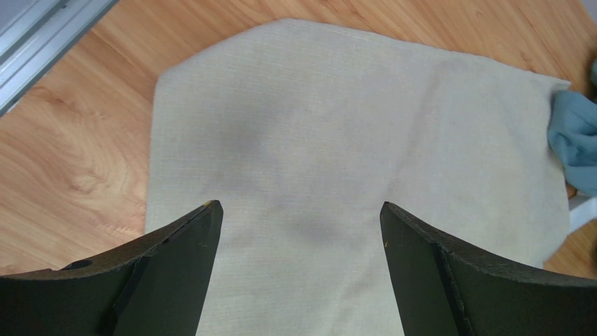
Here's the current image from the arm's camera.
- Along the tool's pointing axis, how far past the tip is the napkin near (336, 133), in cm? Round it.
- 13cm
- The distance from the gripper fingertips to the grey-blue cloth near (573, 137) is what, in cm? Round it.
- 41cm
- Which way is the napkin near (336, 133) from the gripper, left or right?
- Right
